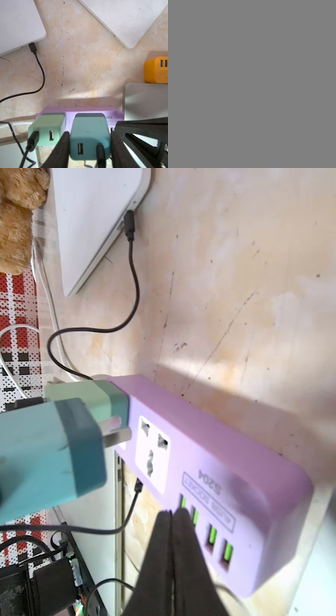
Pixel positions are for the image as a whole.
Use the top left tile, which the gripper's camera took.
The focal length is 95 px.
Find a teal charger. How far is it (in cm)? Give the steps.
Position in the image: (89, 130)
Edges: (70, 136), (110, 136)
Apparent size = 110 − 70 = 40 px
Physical size ≈ 3.8 cm
Distance from the camera = focal length × physical size ÷ apparent size = 95 × 3.8 ÷ 40 = 9.0 cm
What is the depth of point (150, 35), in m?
0.211
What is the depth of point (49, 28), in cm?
18.9
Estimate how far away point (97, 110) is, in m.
0.177
